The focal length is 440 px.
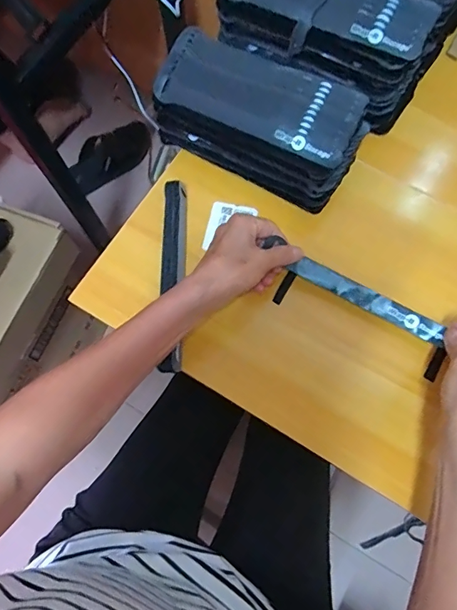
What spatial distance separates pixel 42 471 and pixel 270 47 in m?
0.456

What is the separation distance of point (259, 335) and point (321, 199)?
0.493ft

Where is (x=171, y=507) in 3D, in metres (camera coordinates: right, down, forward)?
(-0.067, 0.239, 0.520)

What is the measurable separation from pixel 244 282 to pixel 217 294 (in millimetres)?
29

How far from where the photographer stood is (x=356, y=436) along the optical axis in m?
0.398

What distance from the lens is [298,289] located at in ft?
1.472

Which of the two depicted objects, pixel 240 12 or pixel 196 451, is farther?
pixel 196 451

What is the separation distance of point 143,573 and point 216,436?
190 millimetres

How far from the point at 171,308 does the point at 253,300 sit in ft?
0.388

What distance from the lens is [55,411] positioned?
0.315 metres

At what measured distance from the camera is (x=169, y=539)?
0.440m

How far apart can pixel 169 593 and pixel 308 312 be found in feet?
0.894

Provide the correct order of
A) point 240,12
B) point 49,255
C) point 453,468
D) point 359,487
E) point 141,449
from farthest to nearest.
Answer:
point 359,487 → point 49,255 → point 141,449 → point 240,12 → point 453,468

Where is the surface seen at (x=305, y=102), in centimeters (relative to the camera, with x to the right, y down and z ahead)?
(7.4, -19.3, 42.0)

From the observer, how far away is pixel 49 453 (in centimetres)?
31.1

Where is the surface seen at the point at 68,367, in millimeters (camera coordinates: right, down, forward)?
(-120, 47, 330)

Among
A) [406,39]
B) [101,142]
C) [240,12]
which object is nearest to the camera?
[406,39]

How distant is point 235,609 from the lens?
0.390 metres

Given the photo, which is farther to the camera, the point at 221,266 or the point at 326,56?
the point at 326,56

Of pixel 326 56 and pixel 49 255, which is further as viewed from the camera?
pixel 49 255

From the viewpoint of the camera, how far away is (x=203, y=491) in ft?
1.751

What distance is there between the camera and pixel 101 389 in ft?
1.076

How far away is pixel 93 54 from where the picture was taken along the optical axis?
105.1cm
